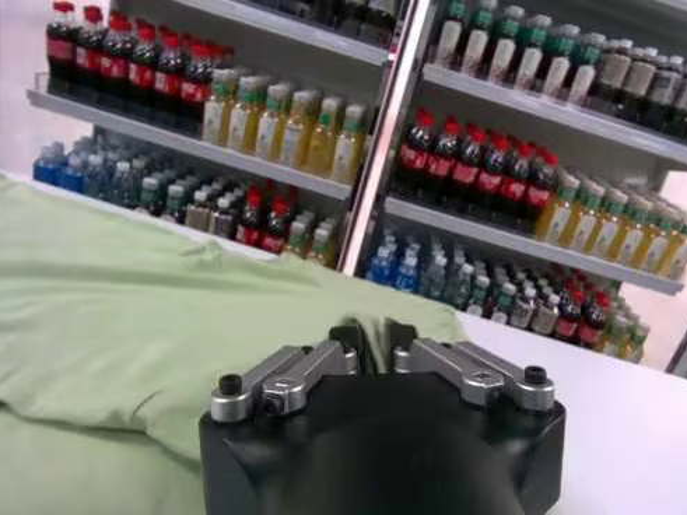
### Need depth of the spot at pixel (683, 181) from the camera. (Unit: centimeters) No need to be exact.
139

### Compute the norm of the vector from the spot at pixel (683, 181) to the spot at pixel (423, 56). (Unit: centimeters) No need to be exact.
98

### the camera and the spot at pixel (354, 105) more than 70 cm apart? (yes/no)
Yes

### How far from the camera would you say the spot at pixel (423, 56) is, in centimeters? No need to be exact.
107

### Where along the depth axis is the spot at pixel (512, 272), counting from the camera, in centimeters? No need to be exact.
144

### How much further from the camera does the spot at pixel (497, 109) appear to be than the spot at pixel (97, 389), in centimeters? No need to be exact.
119

### What is the depth value of the spot at pixel (25, 332), in centimeters? No need to be exact.
28

